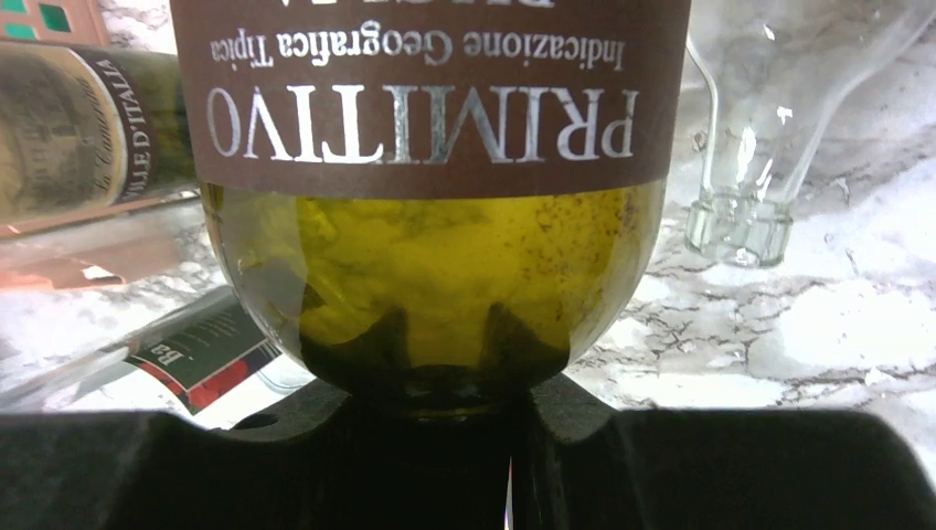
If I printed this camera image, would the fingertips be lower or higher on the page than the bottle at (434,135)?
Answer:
Lower
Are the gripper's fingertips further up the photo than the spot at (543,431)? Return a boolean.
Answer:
True
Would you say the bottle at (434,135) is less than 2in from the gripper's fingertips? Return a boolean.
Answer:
False
